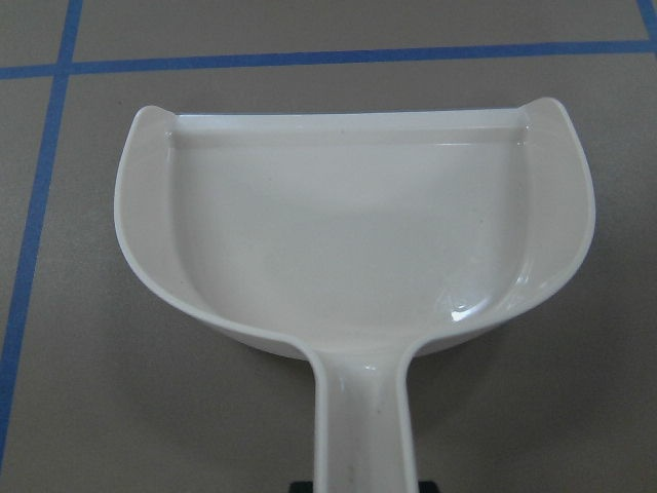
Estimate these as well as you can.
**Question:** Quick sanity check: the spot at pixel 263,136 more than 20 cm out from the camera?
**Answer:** yes

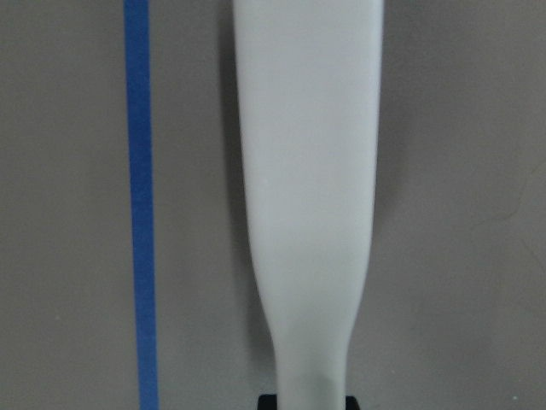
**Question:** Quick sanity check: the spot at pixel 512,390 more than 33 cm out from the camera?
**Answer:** no

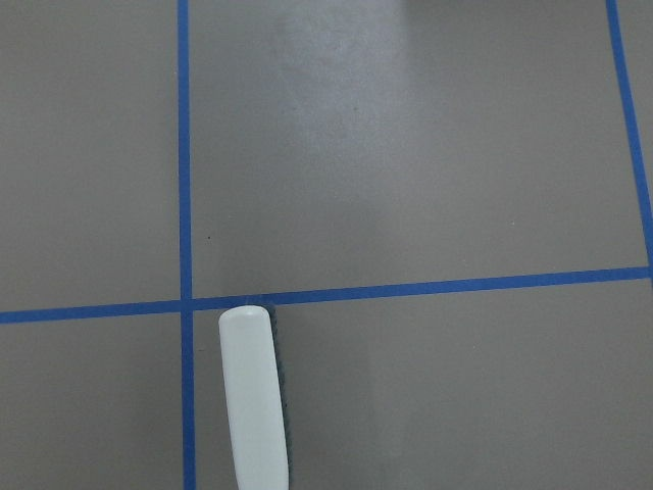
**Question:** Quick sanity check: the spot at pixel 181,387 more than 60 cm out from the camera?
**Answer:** no

